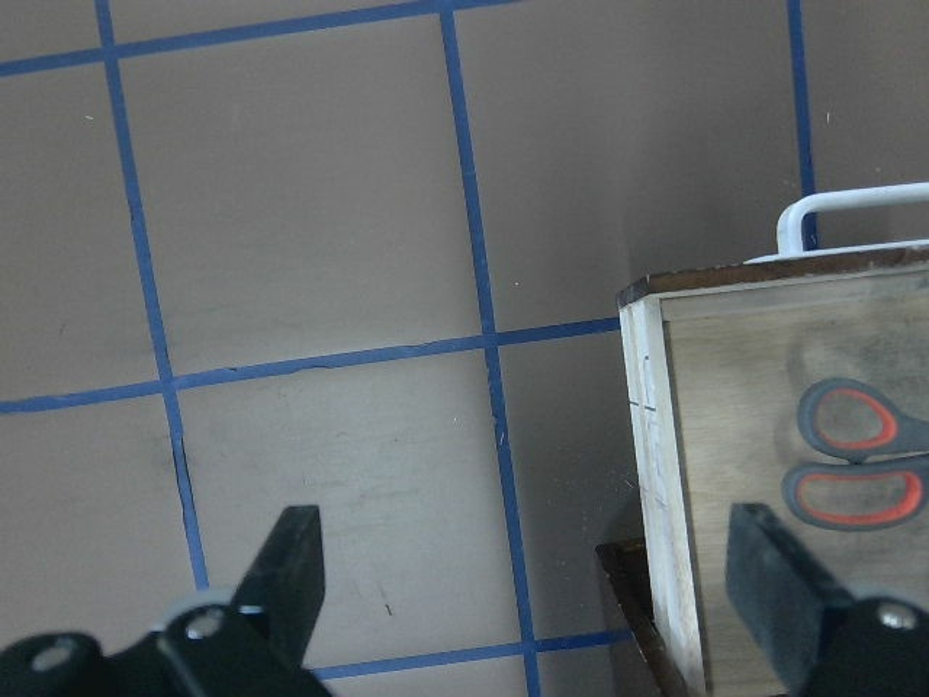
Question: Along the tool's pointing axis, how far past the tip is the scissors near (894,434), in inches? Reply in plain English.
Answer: The gripper's remaining advance to be level with the scissors near (894,434) is 8.8in.

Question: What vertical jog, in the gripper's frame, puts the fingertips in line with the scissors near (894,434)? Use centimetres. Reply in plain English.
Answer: The up/down move of the end effector in its own frame that lines it up with the scissors near (894,434) is 5.7cm down.

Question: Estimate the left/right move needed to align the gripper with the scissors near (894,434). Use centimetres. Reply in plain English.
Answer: Compared with the fingertips, the scissors near (894,434) sits off to the side by 22.1cm right.

